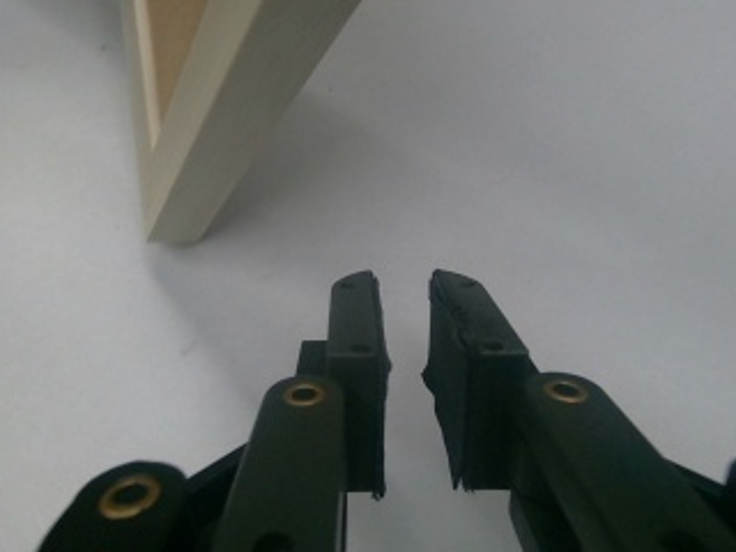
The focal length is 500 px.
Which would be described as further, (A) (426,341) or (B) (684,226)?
(B) (684,226)

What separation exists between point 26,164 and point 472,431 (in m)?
0.221

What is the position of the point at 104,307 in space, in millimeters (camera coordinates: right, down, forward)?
(-90, 11, 168)

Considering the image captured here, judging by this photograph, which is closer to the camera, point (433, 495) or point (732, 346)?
point (433, 495)

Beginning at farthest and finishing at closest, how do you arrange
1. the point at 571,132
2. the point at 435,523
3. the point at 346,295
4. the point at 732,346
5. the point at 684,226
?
the point at 571,132, the point at 684,226, the point at 732,346, the point at 435,523, the point at 346,295

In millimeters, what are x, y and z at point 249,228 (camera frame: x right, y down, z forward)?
(-44, -18, 187)

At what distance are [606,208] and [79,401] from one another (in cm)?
19.2

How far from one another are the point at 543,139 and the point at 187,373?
167 mm

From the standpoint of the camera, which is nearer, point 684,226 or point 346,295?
point 346,295

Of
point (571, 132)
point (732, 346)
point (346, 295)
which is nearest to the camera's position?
point (346, 295)

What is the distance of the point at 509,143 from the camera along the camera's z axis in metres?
0.210

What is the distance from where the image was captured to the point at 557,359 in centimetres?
15.4

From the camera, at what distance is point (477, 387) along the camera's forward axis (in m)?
0.074

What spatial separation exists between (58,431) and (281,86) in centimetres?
11.8

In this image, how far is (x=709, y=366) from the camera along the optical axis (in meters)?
0.152

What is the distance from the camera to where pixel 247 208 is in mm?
193

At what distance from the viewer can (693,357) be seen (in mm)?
153

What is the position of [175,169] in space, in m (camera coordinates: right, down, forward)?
(-0.055, -0.031, 0.142)

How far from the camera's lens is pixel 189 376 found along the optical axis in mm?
154

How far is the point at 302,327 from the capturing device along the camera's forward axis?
163mm

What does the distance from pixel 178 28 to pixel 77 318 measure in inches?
4.78

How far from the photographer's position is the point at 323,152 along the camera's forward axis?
0.209 meters

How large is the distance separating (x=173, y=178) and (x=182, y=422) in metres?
0.072
